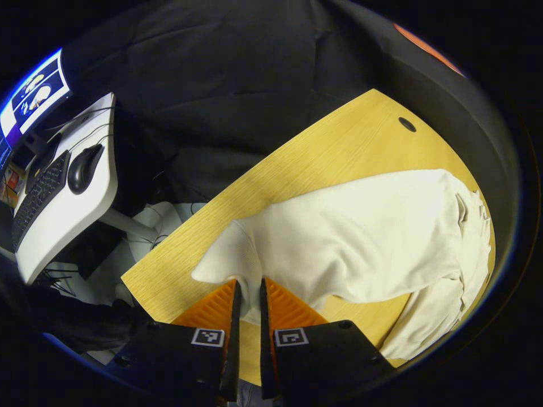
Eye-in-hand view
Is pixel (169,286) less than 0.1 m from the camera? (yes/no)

no

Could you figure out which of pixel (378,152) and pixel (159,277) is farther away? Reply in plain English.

It's pixel (378,152).

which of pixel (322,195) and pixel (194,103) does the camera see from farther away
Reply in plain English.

My answer is pixel (194,103).

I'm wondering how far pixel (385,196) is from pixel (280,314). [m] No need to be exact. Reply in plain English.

0.20 m or so.

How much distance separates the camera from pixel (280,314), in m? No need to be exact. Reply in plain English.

Close to 0.09 m.

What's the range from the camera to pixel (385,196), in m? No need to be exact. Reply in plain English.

Depth: 0.20 m.

